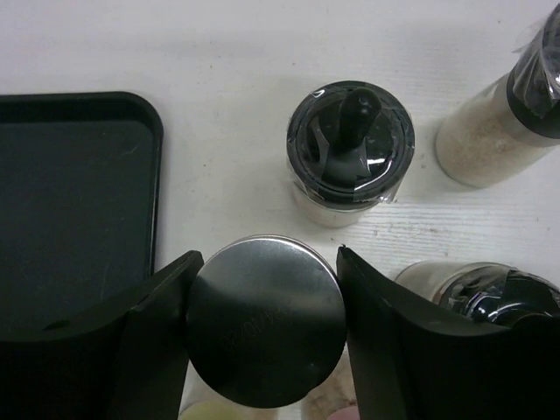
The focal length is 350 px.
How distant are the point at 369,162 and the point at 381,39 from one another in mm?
182

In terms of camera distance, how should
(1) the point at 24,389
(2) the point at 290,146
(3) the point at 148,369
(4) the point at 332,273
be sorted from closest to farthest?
(1) the point at 24,389 < (3) the point at 148,369 < (4) the point at 332,273 < (2) the point at 290,146

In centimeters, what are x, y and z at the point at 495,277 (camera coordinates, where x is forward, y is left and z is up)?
(15.3, -9.6, -2.9)

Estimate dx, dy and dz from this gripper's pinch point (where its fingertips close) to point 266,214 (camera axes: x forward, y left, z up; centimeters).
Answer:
(12.4, 0.7, 1.8)

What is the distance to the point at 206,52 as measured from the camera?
0.297 m

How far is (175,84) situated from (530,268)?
31.8 centimetres

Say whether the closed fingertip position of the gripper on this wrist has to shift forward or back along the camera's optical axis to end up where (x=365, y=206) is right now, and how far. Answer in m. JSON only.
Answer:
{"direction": "forward", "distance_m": 0.028}

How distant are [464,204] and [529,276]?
11.9 centimetres

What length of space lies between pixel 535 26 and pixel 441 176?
0.494 feet

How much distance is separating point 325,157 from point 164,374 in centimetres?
11.2

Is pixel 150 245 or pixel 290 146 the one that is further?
pixel 150 245

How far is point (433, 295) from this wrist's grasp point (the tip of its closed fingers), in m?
0.094

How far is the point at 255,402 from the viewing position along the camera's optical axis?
10.9 cm

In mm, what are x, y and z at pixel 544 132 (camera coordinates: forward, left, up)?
(169, -131, 40)

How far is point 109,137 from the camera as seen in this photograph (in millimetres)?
292

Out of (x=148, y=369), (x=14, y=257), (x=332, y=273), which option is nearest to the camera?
(x=148, y=369)

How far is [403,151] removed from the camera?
0.531ft

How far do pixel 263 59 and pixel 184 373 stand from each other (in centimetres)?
25.9

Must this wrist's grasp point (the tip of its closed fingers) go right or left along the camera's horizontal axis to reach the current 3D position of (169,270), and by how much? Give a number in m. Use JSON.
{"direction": "left", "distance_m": 0.033}

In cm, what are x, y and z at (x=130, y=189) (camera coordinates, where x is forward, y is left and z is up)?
(28.3, 12.5, 2.0)

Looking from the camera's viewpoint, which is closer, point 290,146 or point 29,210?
point 290,146

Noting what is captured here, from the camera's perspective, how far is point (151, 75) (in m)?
0.298

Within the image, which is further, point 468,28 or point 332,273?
point 468,28

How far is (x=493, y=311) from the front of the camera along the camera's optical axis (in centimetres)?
14.6

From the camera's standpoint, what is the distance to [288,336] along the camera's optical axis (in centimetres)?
10.9

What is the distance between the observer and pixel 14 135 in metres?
0.299

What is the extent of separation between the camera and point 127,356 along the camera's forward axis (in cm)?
7.2
